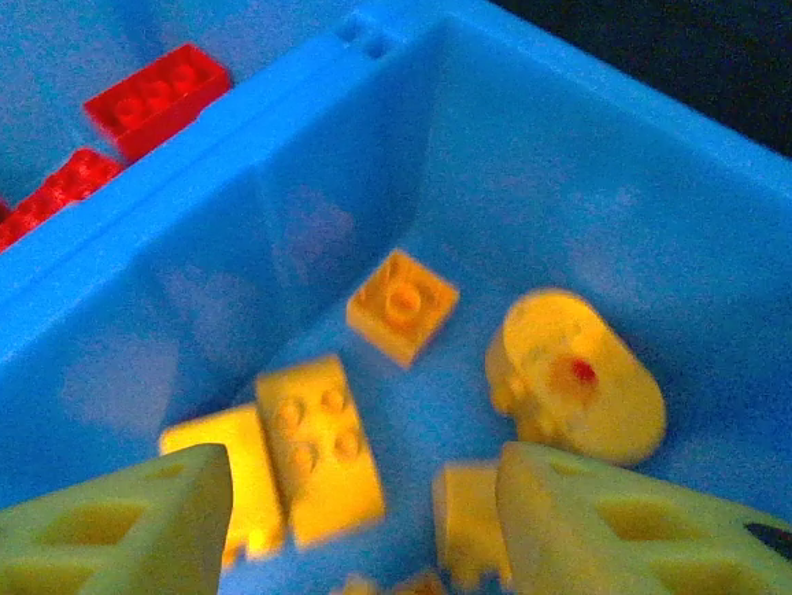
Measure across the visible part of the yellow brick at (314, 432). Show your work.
Real size ≈ 5.6 cm
Endpoints: (296, 367), (342, 532)
Size in the image = √((342 − 296)² + (532 − 367)²) = 171 px
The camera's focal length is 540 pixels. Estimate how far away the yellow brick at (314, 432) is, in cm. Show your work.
Distance = focal length × real size / size in the image = 540 × 5.6 / 171 = 17.7 cm
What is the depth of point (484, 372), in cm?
21.4
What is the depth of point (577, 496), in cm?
7.0
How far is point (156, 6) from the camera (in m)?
0.239
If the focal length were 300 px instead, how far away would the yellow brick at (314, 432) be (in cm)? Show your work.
Distance = focal length × real size / size in the image = 300 × 5.6 / 171 = 9.8 cm
